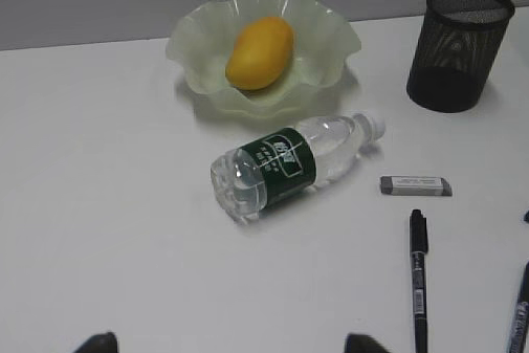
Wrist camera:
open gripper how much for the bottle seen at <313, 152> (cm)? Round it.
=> 5
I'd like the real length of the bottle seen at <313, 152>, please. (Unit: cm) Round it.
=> 18
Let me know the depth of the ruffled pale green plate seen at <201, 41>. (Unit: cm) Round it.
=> 61
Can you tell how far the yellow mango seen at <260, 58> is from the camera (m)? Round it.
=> 0.56
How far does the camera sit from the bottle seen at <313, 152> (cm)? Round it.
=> 45
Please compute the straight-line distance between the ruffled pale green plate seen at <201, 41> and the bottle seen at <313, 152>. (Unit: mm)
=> 248
